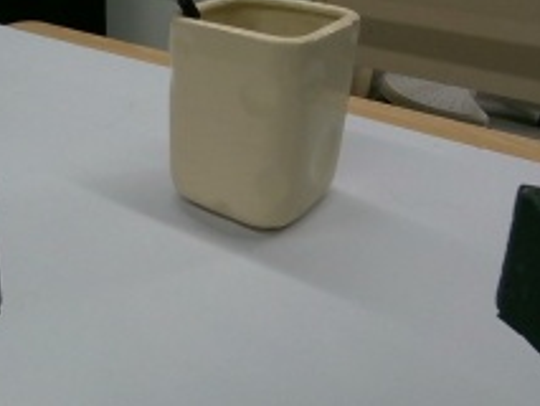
Prompt: Depth of pixel (237, 117) from the viewer? (Unit: inches)
Response: Around 10.6 inches.

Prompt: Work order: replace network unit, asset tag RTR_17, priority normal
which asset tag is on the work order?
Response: RTR_17

Prompt: Can you tell me which is farther away, pixel (31, 376) or pixel (305, 117)?
Response: Pixel (305, 117) is the more distant one.

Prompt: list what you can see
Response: Cream cup with a dark stick-like item in it, white-topped table, dark gripper tip

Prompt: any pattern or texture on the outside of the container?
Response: It's plain and glossy, with a few shallow dimples on the sides.

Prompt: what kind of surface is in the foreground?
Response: White tabletop with a wood-coloured edge

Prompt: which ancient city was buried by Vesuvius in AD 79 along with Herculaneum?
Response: Pompeii was buried in that eruption.

Prompt: If I'm looking through this camera, how far away is the cup @ (259, 110)? (Unit: inches)
Response: Somewhere near 10.2 inches.

Prompt: If you stretched a string from pixel (305, 117) straight to the cup @ (259, 110), how long would it be? (Unit: inches)
Response: My estimate is 0.9 inches.

